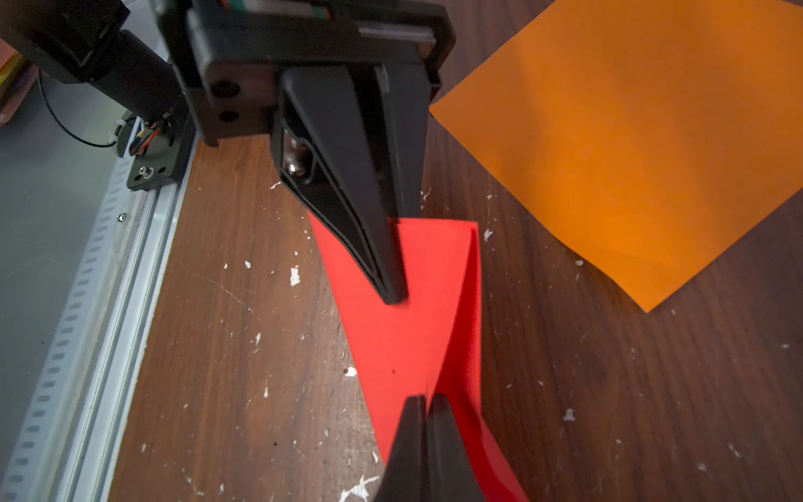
Distance and direction, both horizontal and vertical, from the gripper's aim to the red paper @ x=414, y=342 in cm?

0.0 left / 1.0 up

So is the orange paper sheet @ x=631, y=113 left of the fingers, or right of them?

right

Approach-axis distance from fingertips to the red paper @ x=414, y=342, please. Give it in cm. Number only.

2.0

